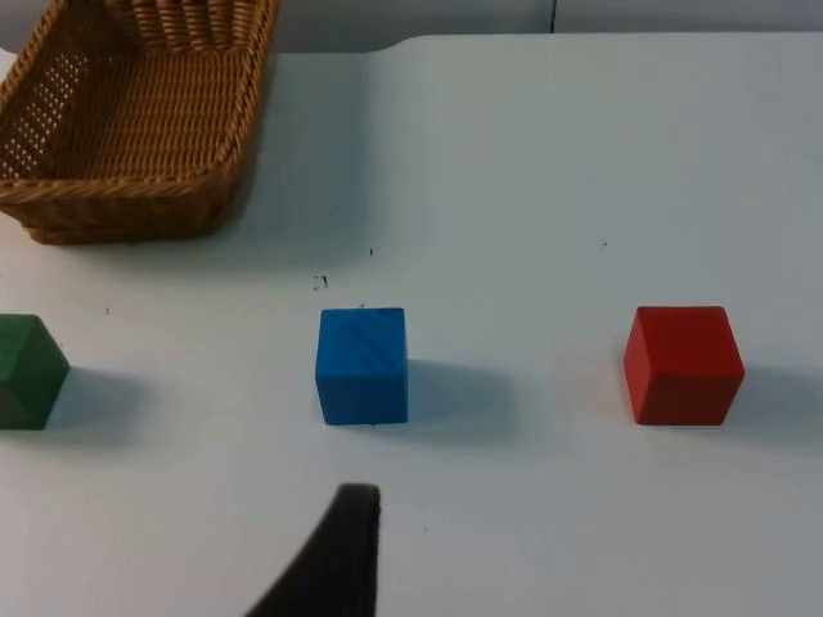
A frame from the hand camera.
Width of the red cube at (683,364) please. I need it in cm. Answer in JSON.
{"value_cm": 6.9}
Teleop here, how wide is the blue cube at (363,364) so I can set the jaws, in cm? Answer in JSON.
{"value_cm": 5.0}
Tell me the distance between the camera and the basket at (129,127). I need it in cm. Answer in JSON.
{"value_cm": 65.6}
